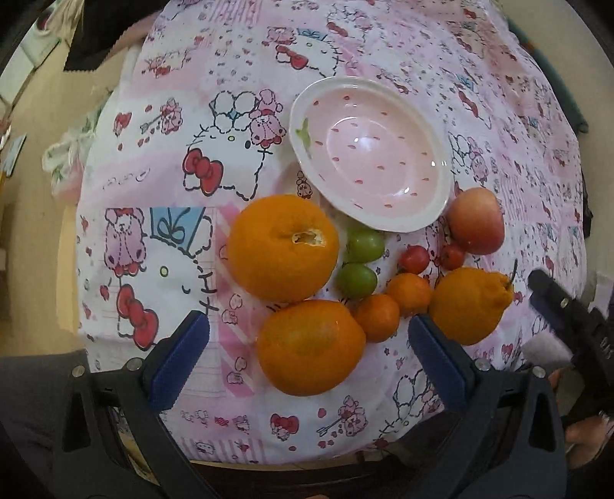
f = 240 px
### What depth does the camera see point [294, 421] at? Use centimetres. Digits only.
17.6

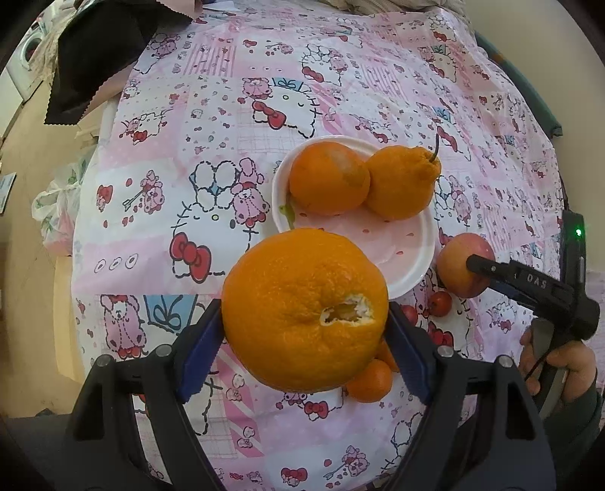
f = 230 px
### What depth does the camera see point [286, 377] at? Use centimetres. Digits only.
8.0

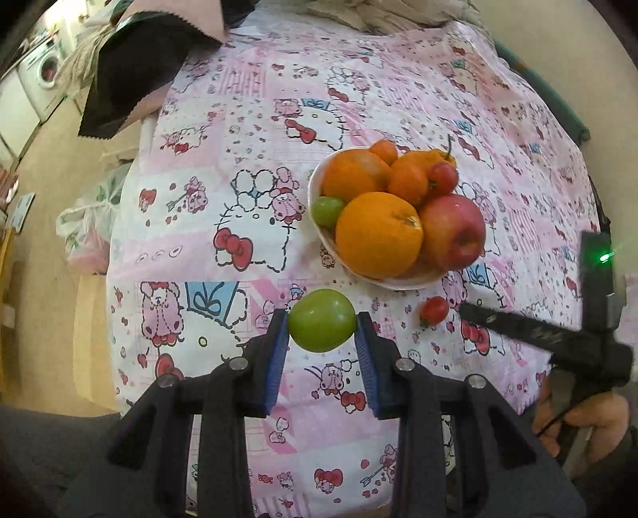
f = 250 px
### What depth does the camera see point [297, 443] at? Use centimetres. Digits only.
17.2

